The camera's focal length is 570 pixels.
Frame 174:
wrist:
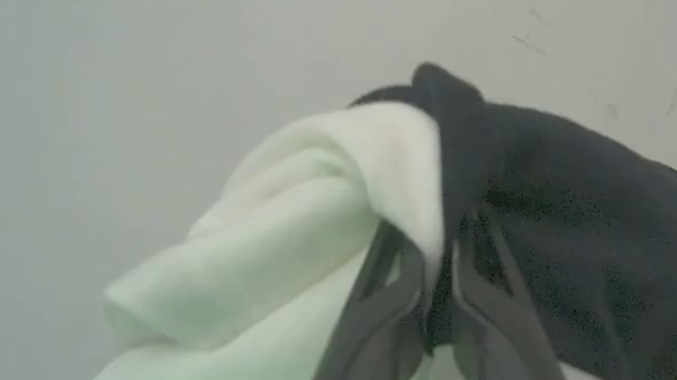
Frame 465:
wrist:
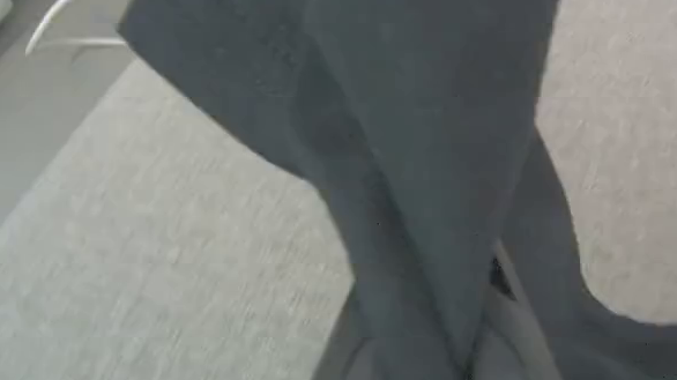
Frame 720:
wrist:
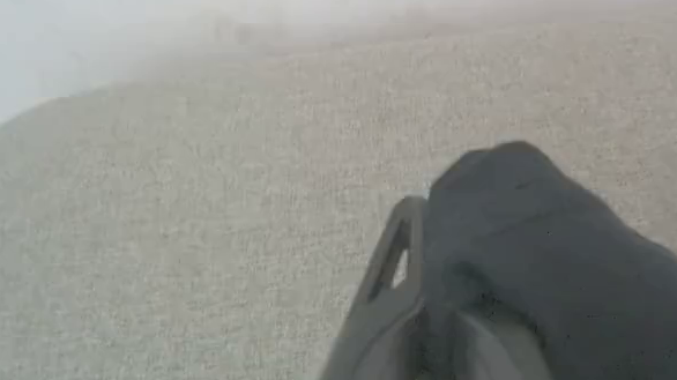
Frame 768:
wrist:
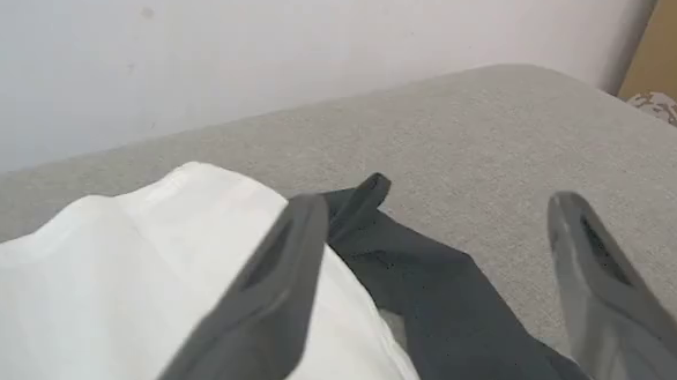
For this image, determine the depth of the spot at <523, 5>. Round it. 81 centimeters.
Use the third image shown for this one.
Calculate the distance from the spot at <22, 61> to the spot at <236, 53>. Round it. 17 centimeters.
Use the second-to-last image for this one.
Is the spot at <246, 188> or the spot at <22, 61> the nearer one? The spot at <246, 188>.
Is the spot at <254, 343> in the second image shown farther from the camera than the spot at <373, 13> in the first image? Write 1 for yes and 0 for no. 0
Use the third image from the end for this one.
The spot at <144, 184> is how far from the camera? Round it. 23 centimeters.
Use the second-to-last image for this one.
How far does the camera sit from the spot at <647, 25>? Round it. 31 centimeters.
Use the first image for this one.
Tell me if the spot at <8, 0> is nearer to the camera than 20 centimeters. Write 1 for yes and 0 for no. 0
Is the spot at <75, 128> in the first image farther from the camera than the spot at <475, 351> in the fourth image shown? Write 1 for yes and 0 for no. 1
